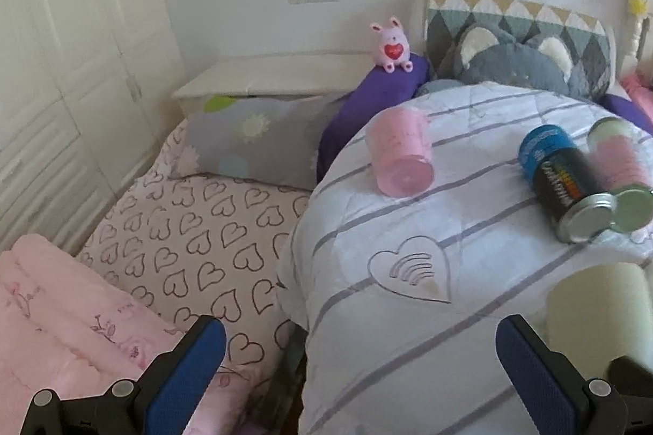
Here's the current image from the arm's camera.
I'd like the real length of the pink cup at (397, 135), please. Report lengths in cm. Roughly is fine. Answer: approximately 9 cm
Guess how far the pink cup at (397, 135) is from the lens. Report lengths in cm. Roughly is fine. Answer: approximately 30 cm
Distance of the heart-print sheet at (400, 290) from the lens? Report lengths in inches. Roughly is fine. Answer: approximately 10 in
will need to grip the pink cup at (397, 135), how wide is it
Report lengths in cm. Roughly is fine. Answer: approximately 6 cm
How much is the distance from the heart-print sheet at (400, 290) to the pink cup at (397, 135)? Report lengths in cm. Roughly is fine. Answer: approximately 14 cm
